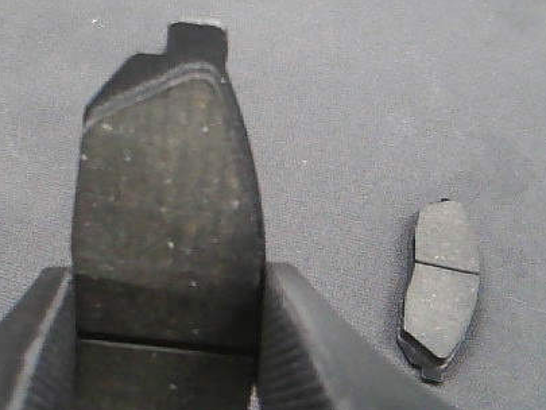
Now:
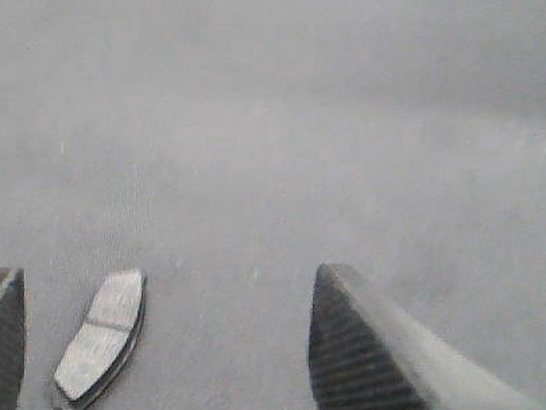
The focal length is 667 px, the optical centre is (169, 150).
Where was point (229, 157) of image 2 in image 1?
[278, 36]
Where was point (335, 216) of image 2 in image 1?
[394, 104]
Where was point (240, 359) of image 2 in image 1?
[284, 252]
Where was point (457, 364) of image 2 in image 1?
on the gripper
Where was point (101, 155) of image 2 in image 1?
[137, 30]
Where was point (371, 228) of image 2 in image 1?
[435, 119]
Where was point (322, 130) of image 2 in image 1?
[384, 9]
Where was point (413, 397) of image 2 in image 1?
on the gripper
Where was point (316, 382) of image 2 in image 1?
on the gripper
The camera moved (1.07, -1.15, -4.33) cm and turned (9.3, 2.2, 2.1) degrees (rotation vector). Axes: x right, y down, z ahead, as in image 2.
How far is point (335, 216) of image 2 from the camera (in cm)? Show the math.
In image 1: (394, 104)
Lens distortion: small
Without the rotation = (394, 104) rotated by (-9.3, -2.2, -2.1) degrees = (366, 205)
Disparity in x = 366 - 335 = 31 px
Pixels from centre = 366 - 169 = 197 px
Depth = (focal length * move right - pixels from centre * move ahead) / disparity = (667 * 1.07 - 197 * (-4.33)) / 31 = (713.69 - (-853.01)) / 31 = 1566.7 / 31 = 50.5 cm
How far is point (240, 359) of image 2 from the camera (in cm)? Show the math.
In image 1: (284, 252)
Lens distortion: small
Without the rotation = (284, 252) rotated by (-9.3, -2.2, -2.1) degrees = (267, 362)
Disparity in x = 267 - 240 = 27 px
Pixels from centre = 267 - 169 = 98 px
Depth = (focal length * move right - pixels from centre * move ahead) / disparity = (667 * 1.07 - 98 * (-4.33)) / 27 = (713.69 - (-424.34)) / 27 = 1138.03 / 27 = 42.1 cm
